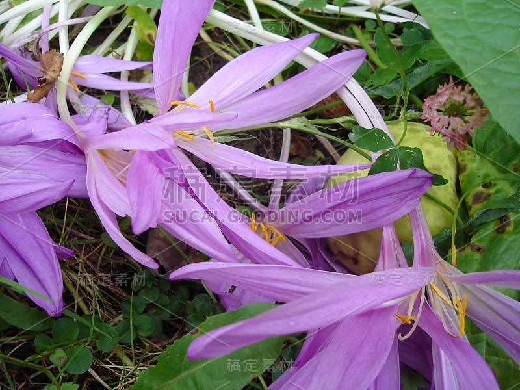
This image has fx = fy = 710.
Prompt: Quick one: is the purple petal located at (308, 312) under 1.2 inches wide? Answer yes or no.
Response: Yes

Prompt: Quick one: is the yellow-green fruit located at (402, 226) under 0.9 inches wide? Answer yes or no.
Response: No

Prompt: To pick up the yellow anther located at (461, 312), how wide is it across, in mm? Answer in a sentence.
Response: The yellow anther located at (461, 312) has a width of 2 millimeters.

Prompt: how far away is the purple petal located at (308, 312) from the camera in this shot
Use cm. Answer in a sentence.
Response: The estimated depth of the purple petal located at (308, 312) from the camera is 17.1 centimeters.

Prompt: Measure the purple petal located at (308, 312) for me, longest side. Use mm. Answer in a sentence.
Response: The true length of the purple petal located at (308, 312), not its pixel size, is 62 millimeters.

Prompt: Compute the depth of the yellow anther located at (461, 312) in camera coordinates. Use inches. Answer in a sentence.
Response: The yellow anther located at (461, 312) lies at roughly 8.0 inches from the camera.

